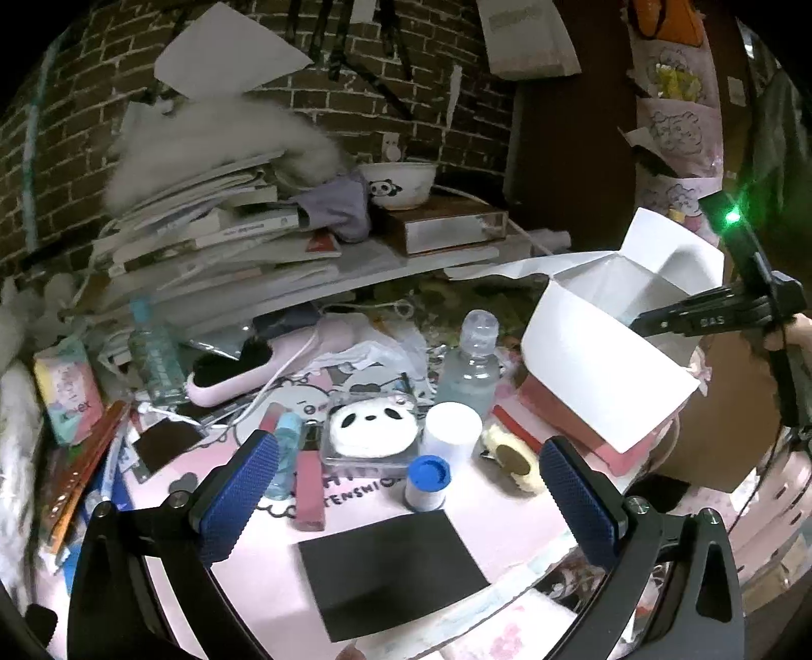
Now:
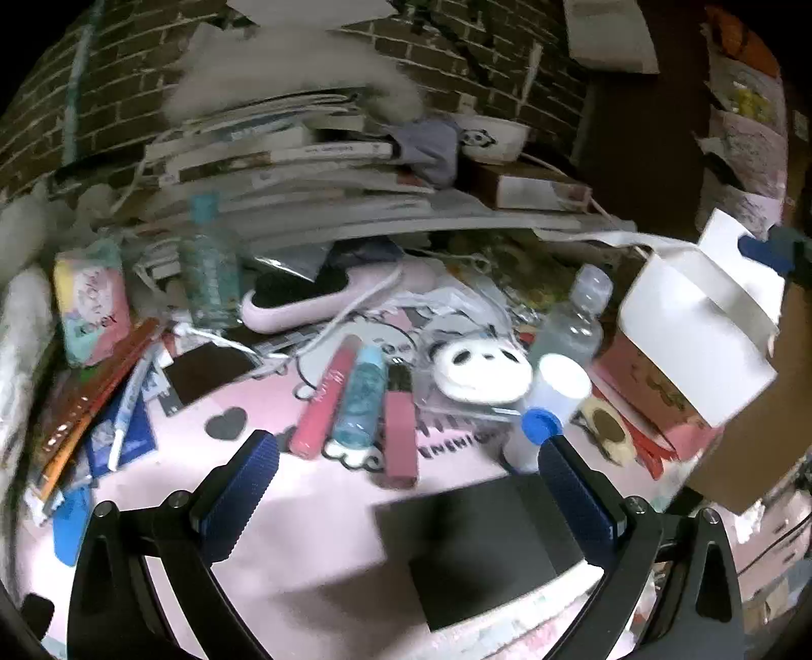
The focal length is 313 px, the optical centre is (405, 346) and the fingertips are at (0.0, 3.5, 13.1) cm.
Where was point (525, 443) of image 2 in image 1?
[417, 488]
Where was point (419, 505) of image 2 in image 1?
[330, 542]
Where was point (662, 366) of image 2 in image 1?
[563, 398]
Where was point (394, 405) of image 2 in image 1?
[304, 463]
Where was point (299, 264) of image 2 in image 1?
[226, 344]
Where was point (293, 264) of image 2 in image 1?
[221, 345]
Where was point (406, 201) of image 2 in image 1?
[314, 269]
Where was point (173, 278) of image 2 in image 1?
[131, 364]
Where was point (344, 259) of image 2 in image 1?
[269, 331]
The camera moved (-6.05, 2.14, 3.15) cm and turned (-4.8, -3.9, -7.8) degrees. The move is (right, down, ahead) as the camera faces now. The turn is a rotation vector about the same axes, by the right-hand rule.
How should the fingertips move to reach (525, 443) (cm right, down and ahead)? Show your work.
In image 1: (417, 488)
Lens distortion: too large to triangulate
Estimated depth ≈ 16.6 cm
Right of the camera ≈ 7.0 cm
Down from the camera ≈ 5.7 cm
From the fingertips = (right, down, depth) - fingertips = (7.0, 5.7, 16.6) - (0.0, 3.5, 13.1) = (7.0, 2.2, 3.5) cm
Between the fingers? no
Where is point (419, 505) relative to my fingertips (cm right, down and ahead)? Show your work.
In image 1: (330, 542)
Lens distortion: too large to triangulate
Estimated depth ≈ 13.6 cm
Right of the camera ≈ 0.7 cm
Down from the camera ≈ 7.6 cm
From the fingertips = (right, down, depth) - fingertips = (0.7, 7.6, 13.6) - (0.0, 3.5, 13.1) = (0.7, 4.1, 0.5) cm
Between the fingers? no
